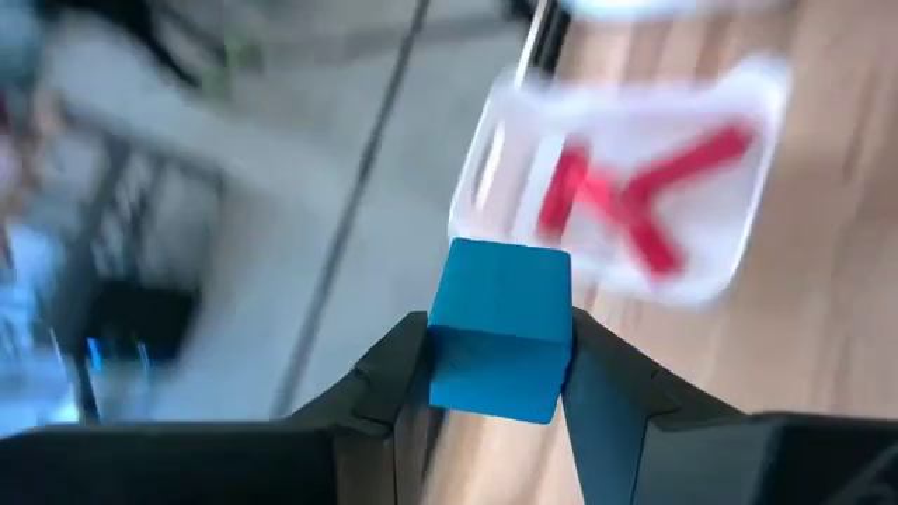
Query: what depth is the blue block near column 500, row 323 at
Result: About 0.091 m
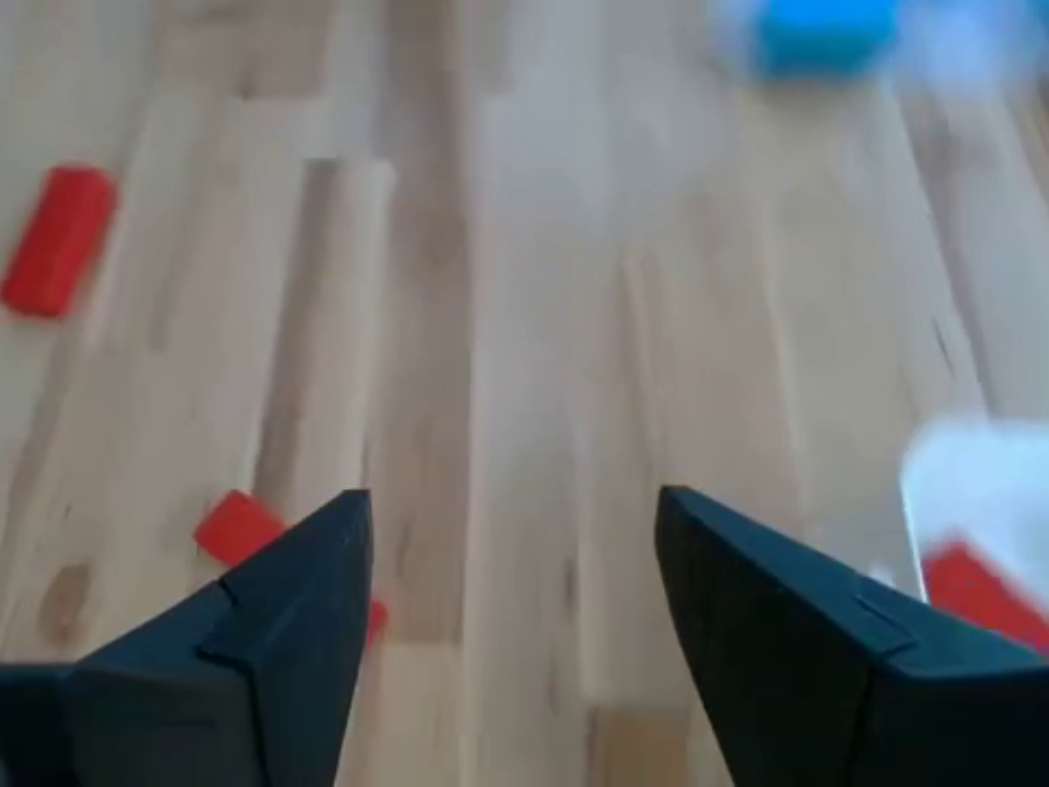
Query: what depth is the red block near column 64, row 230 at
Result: About 0.325 m
